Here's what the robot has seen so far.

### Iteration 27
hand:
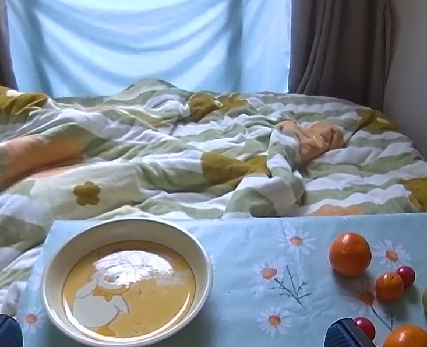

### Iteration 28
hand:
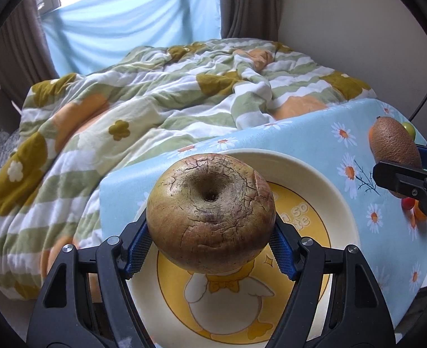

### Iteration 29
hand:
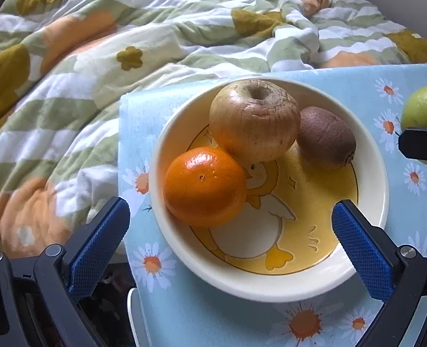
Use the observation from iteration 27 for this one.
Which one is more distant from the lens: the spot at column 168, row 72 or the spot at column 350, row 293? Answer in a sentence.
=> The farther one is the spot at column 168, row 72.
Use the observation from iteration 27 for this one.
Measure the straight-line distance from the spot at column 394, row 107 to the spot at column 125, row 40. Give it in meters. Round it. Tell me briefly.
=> About 1.2 m apart.
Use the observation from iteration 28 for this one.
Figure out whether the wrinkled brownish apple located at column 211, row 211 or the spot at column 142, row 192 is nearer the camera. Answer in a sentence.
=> That's the wrinkled brownish apple located at column 211, row 211.
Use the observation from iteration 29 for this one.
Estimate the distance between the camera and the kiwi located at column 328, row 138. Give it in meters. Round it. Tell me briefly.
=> 0.2 m or so.
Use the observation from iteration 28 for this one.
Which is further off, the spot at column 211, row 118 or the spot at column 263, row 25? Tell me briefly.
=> The spot at column 263, row 25, by depth.
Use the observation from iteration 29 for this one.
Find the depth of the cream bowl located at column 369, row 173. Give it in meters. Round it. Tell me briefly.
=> Somewhere near 0.2 m.
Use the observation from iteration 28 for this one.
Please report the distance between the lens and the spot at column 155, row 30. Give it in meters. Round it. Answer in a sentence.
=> The camera is 0.9 m from the spot at column 155, row 30.
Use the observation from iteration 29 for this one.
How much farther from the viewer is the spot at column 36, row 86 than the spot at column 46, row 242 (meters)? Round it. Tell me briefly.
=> Approximately 0.1 m.
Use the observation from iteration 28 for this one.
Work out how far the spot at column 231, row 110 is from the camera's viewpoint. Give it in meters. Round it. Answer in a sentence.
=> I'd say 0.5 m.
